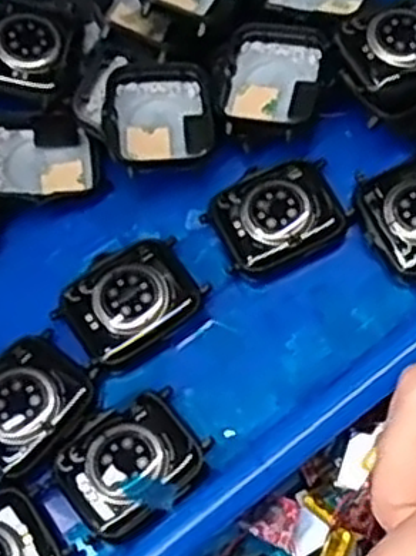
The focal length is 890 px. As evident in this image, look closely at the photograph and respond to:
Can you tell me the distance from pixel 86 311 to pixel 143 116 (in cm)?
7.7

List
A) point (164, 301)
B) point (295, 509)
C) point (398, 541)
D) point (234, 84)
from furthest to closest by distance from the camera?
point (234, 84) > point (164, 301) > point (295, 509) > point (398, 541)

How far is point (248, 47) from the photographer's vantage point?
333 millimetres

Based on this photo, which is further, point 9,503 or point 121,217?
point 121,217

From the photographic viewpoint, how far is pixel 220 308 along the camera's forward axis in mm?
306

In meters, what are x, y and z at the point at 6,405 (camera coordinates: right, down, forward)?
(-0.064, 0.040, 0.286)

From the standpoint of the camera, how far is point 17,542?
271mm

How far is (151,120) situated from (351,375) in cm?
11.7

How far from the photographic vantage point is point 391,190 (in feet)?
1.006

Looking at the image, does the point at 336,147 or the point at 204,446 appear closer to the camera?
the point at 204,446

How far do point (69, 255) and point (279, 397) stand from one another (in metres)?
0.091

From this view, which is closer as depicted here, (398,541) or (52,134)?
(398,541)

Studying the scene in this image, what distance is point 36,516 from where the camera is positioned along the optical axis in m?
0.277

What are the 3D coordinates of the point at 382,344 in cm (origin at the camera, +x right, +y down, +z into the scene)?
(5.8, 2.2, 29.4)

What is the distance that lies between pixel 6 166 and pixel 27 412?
0.307 ft

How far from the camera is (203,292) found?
0.302m

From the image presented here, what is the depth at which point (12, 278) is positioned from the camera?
0.315 meters

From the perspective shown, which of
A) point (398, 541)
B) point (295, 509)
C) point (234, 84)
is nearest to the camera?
point (398, 541)

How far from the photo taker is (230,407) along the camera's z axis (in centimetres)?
29.0

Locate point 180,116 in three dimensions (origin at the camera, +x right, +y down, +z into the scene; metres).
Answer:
(-0.010, -0.058, 0.326)

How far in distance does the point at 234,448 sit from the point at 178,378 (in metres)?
0.031

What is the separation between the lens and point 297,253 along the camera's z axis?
306mm
